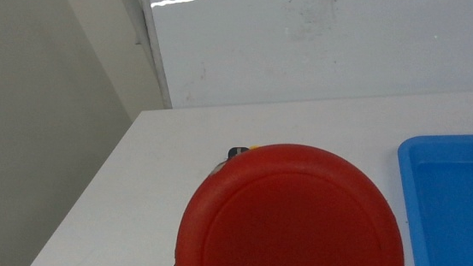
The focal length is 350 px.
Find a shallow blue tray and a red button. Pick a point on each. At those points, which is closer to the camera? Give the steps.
Shallow blue tray: at (458, 220), depth: about 39.3 cm
Red button: at (290, 237), depth: about 6.2 cm
Comparison: 6.2 < 39.3
Closer to the camera: red button
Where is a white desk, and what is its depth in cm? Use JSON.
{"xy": [171, 177], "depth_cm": 58.2}
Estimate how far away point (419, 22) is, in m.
0.576
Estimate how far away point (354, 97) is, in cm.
65.0
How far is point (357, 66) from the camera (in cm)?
63.0
